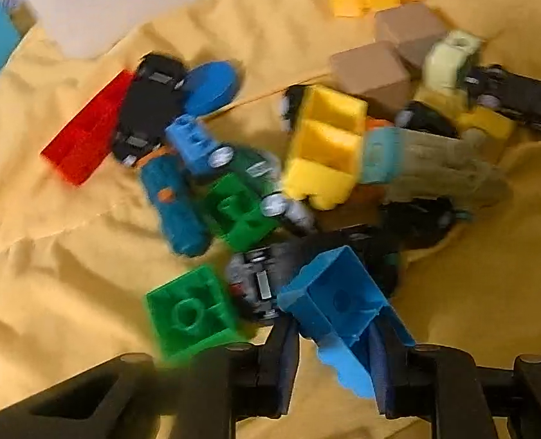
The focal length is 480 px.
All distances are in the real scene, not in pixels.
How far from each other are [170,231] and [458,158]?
0.116 meters

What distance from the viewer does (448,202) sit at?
0.582ft

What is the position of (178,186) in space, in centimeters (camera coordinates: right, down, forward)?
(-4.0, -1.4, 20.7)

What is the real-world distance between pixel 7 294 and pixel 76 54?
18.0 cm

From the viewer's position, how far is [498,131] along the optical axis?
18.4 centimetres

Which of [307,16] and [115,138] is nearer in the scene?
[115,138]

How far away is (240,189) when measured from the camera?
197mm

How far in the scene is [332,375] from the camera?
0.163m

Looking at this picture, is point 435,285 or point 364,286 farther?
point 435,285

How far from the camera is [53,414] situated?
0.075 metres

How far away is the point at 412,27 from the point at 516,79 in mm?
55

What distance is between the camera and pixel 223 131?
24.3 centimetres

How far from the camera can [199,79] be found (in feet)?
0.853

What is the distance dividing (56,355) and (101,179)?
97mm

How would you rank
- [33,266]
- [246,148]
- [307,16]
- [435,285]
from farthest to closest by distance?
[307,16]
[33,266]
[246,148]
[435,285]

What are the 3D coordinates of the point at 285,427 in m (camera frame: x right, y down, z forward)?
(0.004, 0.072, 0.157)

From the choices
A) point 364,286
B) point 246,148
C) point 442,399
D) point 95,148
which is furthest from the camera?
point 95,148

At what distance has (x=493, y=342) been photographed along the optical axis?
152mm

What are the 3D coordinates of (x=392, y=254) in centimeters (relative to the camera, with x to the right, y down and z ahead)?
(4.3, 1.2, 16.8)

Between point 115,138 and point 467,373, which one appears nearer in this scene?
point 467,373

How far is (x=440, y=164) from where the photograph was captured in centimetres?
16.1

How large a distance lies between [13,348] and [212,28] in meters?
0.222

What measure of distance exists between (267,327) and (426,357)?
0.299ft
